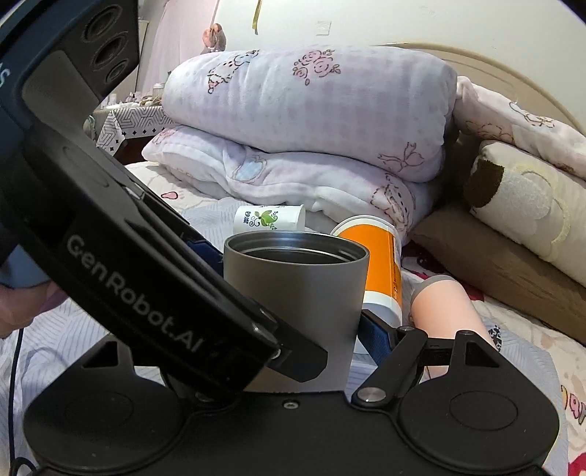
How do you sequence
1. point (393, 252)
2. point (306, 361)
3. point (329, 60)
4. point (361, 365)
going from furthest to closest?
1. point (329, 60)
2. point (393, 252)
3. point (361, 365)
4. point (306, 361)

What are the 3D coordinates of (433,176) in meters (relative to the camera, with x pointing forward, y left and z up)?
(0.438, -0.264, 0.144)

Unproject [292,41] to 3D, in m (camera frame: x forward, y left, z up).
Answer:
(0.966, -0.014, 0.968)

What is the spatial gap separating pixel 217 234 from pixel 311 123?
211mm

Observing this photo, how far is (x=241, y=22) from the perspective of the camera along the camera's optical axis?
1086 millimetres

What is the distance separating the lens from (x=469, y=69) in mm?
545

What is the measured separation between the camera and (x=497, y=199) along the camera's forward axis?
312 mm

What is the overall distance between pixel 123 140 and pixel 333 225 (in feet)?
3.312

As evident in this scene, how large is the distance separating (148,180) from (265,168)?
1.021ft

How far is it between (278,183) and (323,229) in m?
0.101

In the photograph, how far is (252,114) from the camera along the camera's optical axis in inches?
16.26

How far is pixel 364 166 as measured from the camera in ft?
1.253

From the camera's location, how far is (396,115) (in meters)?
0.304

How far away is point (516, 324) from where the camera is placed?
0.296m

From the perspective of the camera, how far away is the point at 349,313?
0.113 metres

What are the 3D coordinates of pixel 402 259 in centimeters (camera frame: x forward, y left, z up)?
(44.6, -19.5, -0.9)

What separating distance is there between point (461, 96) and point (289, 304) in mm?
454

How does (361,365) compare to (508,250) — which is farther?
(508,250)

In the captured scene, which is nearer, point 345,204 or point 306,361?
point 306,361

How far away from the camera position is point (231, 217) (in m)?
0.417

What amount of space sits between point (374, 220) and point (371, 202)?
6.9 centimetres

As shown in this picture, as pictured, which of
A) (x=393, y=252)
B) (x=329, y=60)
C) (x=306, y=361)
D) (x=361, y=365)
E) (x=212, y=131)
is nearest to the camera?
(x=306, y=361)

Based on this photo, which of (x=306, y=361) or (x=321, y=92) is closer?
(x=306, y=361)
